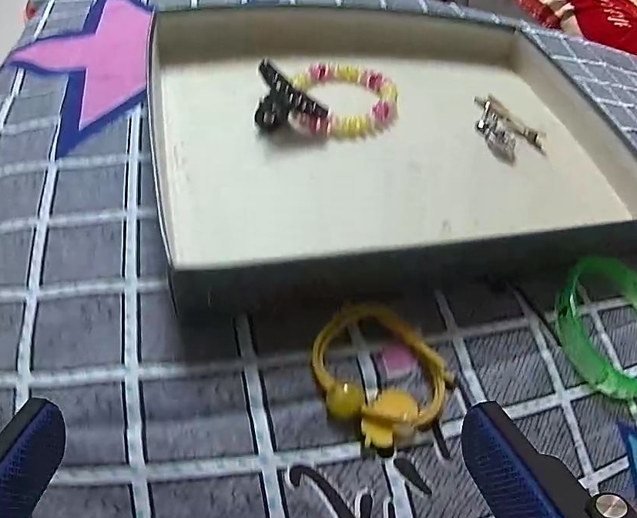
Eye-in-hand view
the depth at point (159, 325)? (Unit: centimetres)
17.2 centimetres.

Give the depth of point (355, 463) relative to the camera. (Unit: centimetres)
15.4 centimetres.

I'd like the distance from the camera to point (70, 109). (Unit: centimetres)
24.3 centimetres.

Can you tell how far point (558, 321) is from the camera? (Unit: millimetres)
203 millimetres.

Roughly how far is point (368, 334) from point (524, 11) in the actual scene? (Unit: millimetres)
1367 millimetres.

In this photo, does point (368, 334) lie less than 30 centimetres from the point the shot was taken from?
Yes.

